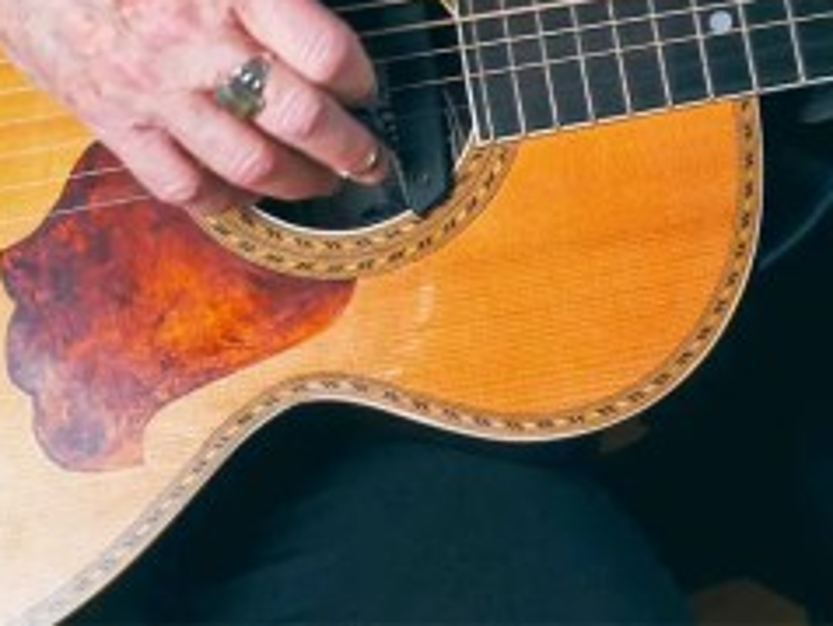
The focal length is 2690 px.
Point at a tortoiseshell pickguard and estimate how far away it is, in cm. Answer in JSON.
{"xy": [138, 313], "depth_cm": 103.6}
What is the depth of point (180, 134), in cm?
98.9
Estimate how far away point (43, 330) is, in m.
1.030
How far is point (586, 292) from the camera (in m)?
1.062
